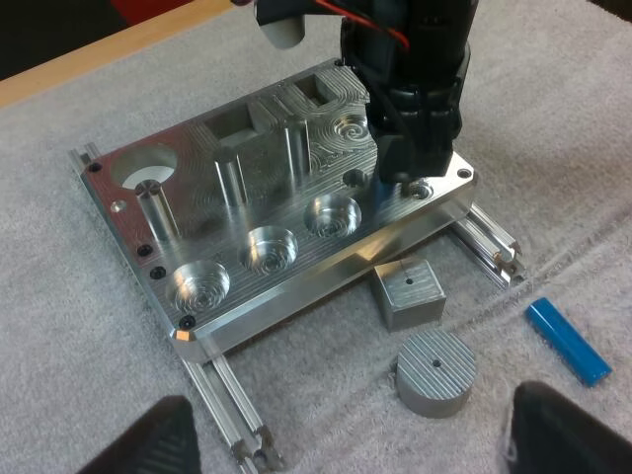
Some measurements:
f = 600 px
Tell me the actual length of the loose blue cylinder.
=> 6.5 cm
